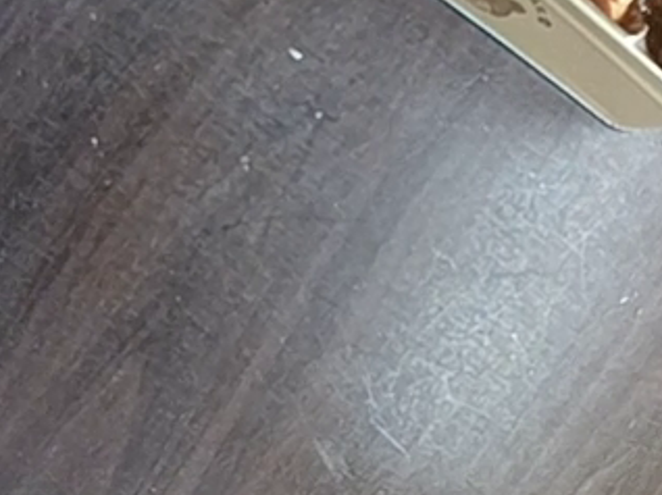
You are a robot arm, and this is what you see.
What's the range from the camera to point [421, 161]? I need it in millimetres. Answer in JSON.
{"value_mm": 235}
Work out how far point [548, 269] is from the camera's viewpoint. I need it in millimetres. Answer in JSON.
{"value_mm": 248}
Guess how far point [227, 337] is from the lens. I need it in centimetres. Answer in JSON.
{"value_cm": 23.1}
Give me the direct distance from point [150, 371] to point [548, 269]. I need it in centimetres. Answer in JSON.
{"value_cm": 14.5}
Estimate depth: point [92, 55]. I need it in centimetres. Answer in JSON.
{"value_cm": 21.1}
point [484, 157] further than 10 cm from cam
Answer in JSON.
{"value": true}
